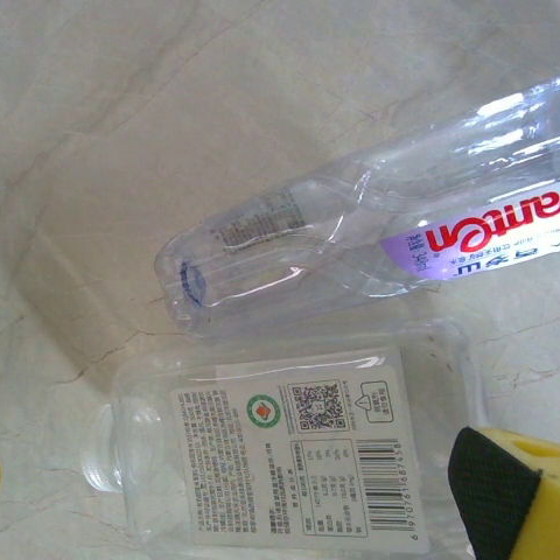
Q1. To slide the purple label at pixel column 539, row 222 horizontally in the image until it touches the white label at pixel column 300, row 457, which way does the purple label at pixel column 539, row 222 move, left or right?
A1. left

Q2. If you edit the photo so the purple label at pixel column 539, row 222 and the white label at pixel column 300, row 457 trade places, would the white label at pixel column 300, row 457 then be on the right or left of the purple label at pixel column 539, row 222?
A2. right

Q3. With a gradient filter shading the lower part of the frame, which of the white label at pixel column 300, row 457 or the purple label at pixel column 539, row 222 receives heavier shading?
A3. the white label

